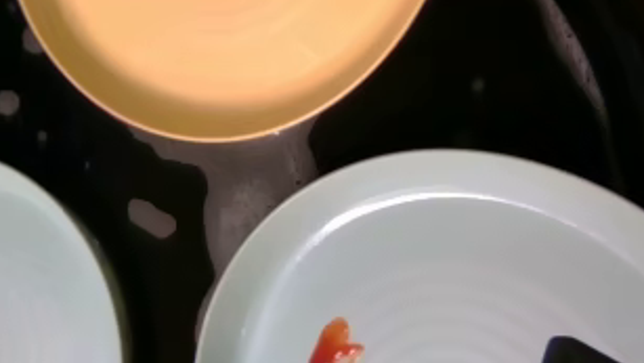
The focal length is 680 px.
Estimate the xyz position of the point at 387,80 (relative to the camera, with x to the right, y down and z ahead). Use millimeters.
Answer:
(22, -37, 254)

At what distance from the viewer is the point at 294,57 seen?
9.95 inches

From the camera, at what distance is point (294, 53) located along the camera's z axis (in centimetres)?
25.2

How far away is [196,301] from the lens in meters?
0.278

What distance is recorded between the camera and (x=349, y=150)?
0.849 feet

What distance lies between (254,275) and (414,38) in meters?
0.104

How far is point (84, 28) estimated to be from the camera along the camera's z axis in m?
0.274

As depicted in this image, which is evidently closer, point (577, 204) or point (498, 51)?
point (577, 204)

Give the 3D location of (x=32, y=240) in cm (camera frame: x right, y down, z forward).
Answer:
(-13.0, 2.7, 29.1)

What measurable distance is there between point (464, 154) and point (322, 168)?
0.060m

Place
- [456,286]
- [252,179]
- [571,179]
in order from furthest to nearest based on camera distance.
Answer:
1. [252,179]
2. [456,286]
3. [571,179]

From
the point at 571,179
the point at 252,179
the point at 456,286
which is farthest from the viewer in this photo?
the point at 252,179

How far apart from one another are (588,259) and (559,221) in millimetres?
13

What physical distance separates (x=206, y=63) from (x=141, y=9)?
0.121 ft

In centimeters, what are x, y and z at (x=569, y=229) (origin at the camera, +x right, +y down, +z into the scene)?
(7.2, 1.4, 22.2)

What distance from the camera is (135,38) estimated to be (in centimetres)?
27.0

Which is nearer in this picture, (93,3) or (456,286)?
(456,286)

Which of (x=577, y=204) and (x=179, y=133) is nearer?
(x=577, y=204)

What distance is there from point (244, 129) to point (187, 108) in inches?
1.12

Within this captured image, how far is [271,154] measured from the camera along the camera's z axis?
26.7 centimetres

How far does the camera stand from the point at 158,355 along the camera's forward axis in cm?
28.4

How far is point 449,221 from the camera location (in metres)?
0.237
